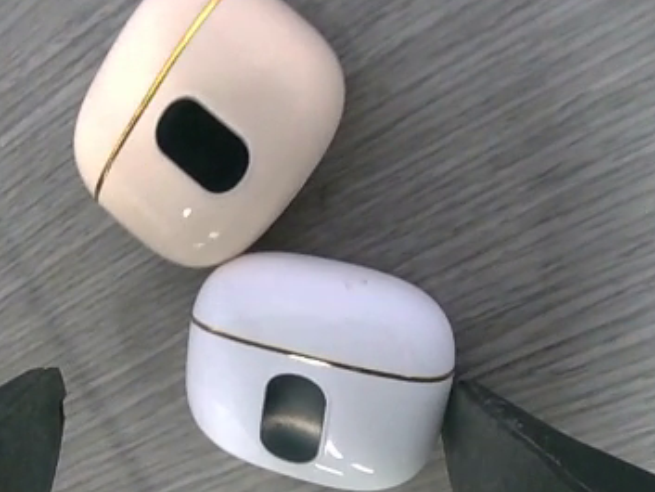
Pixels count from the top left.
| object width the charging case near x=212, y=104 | 1.7 inches |
